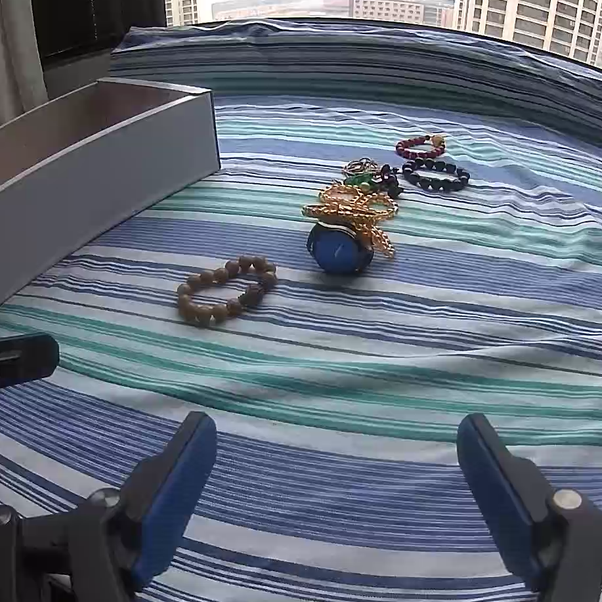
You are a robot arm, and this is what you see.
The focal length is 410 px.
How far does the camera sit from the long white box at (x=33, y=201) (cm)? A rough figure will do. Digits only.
28
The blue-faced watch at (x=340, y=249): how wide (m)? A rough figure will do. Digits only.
0.05
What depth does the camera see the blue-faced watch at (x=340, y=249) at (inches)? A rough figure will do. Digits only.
12
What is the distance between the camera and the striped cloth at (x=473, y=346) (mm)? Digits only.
271
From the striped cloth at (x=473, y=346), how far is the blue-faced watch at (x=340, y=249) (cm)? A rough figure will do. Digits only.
12
